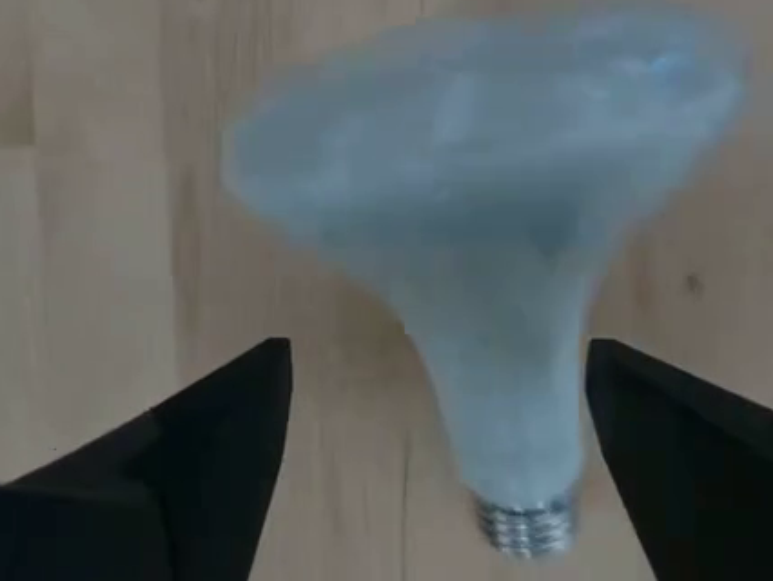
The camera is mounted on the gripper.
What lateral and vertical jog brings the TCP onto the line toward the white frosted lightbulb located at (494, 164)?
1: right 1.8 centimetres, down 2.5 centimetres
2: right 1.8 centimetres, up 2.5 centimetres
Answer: 2
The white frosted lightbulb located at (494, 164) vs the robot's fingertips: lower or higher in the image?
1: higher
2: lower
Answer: 1
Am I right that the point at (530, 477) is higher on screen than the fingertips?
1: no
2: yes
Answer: 1
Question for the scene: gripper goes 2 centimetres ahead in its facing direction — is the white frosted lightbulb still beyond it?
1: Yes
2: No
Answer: 1
